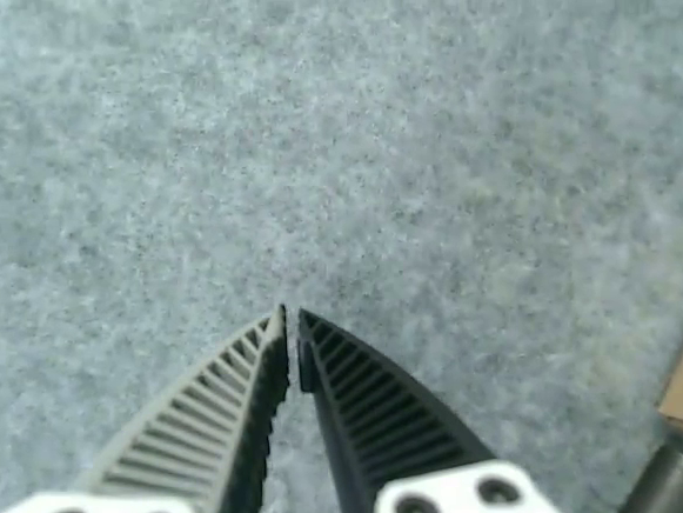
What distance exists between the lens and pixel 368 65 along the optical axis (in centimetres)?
16.0

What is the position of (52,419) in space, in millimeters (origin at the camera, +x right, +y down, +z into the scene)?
(-78, 44, 144)

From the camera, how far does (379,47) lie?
6.32 inches

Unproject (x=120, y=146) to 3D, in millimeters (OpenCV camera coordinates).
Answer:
(-62, -31, 151)

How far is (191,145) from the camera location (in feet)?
0.503

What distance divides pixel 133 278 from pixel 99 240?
14mm

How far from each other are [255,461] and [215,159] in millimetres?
89

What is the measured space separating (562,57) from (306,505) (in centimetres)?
15.4

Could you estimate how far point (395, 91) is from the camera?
160mm

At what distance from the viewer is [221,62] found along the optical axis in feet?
0.511

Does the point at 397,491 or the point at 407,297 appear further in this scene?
the point at 407,297

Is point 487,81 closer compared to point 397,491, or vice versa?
point 397,491

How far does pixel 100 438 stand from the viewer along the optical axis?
0.145 metres

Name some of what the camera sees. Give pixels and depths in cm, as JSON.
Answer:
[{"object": "dark sleeve", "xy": [673, 497], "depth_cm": 14.7}]

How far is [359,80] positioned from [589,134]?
0.240 feet

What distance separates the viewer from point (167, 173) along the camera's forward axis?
152 millimetres

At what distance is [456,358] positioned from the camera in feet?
0.511

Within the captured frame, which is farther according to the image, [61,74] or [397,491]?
[61,74]
